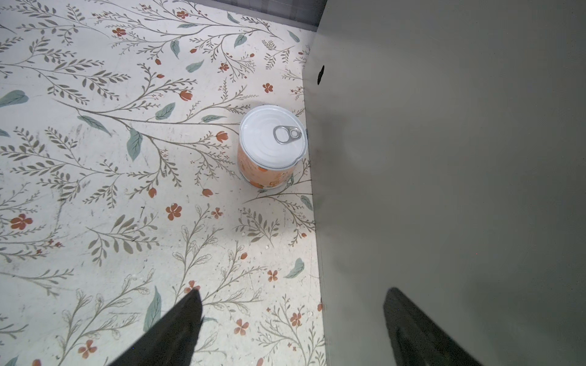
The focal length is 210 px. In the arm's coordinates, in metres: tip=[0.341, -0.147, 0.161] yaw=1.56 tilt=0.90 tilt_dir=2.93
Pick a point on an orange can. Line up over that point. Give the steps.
Orange can: at (273, 145)
Going straight down, the gripper lands at: (258, 288)
Gap right in the picture ≈ 0.001 m
Gap up in the picture ≈ 0.132 m
Picture right, in the arm's axes = (cos(yaw), sin(yaw)) = (cos(1.56), sin(1.56)) = (0.011, 1.000)
Picture up, in the arm's axes = (-sin(yaw), cos(yaw)) = (-1.000, 0.011)
Move = gap right × picture right + gap up × picture up = 0.001 × (0.011, 1.000) + 0.132 × (-1.000, 0.011) = (-0.132, 0.002) m
Goal = tip + move = (0.341, -0.147) + (-0.132, 0.002) = (0.209, -0.145) m
Length of the move = √((-0.132)² + 0.002²) = 0.132 m
Lined up before moving (within 0.02 m)? 0.132 ≥ 0.02, so no
